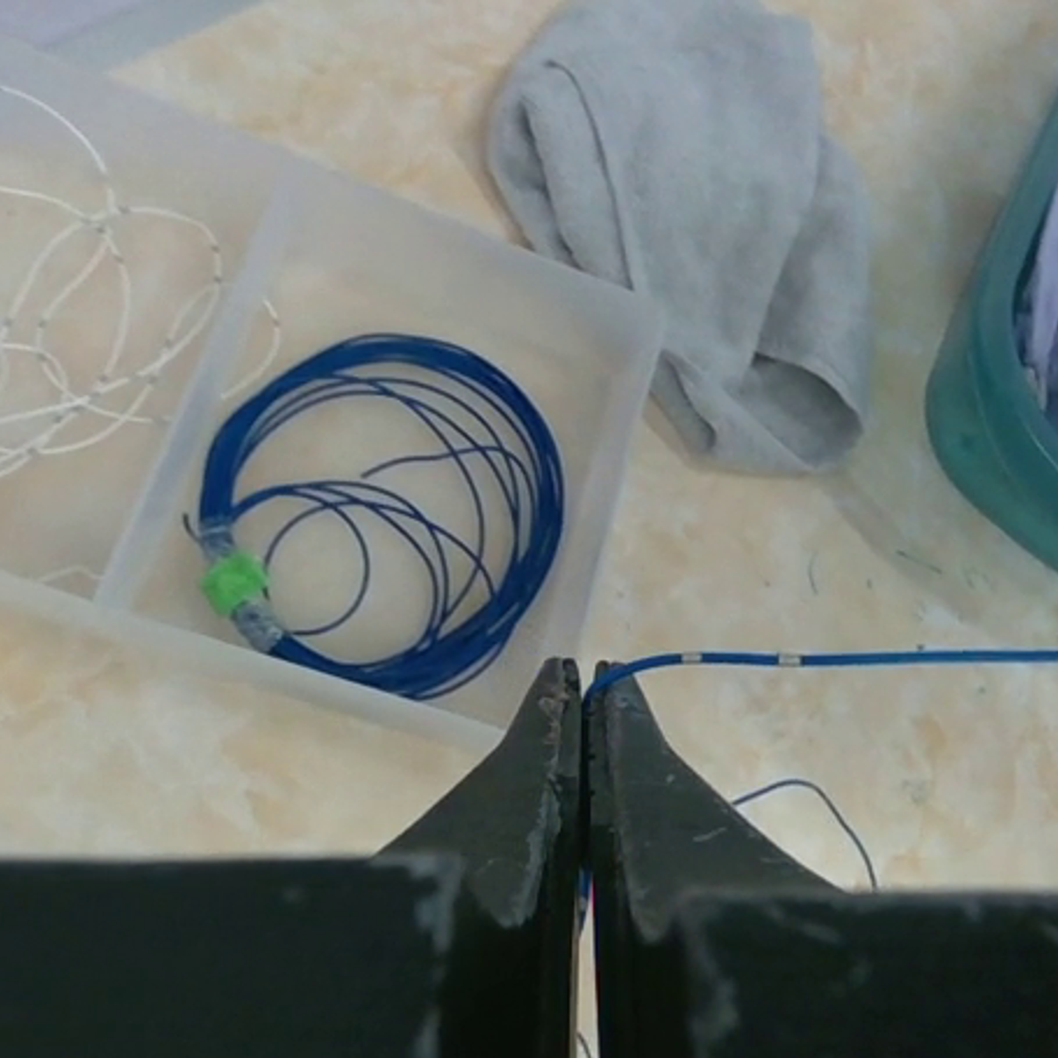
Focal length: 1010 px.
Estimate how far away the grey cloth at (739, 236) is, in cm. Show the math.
Actual span ≈ 14.7 cm
Endpoints: (526, 236), (868, 236)
Span in the image = 868 - 526 = 342 px
Depth = focal length × actual span / span in the image = 1010 × 14.7 / 342 = 43.4 cm
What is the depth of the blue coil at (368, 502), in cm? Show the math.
Actual span ≈ 12.9 cm
Endpoints: (210, 453), (552, 559)
Span in the image = √((552 - 210)² + (559 - 453)²) = 358 px
Depth = focal length × actual span / span in the image = 1010 × 12.9 / 358 = 36.4 cm
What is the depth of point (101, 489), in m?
0.343
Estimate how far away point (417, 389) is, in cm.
39.2
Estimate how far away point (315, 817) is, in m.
0.344
